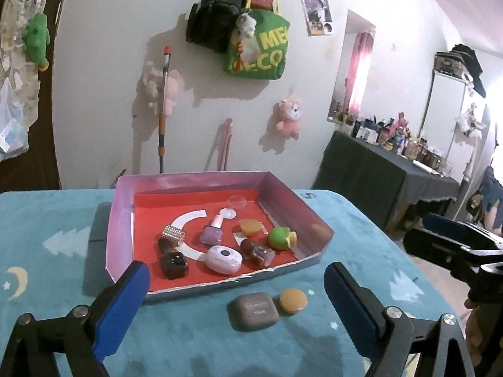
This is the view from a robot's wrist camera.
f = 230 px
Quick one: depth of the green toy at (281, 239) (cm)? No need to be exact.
approx. 36 centimetres
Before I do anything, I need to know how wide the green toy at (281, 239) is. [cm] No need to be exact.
approx. 5 centimetres
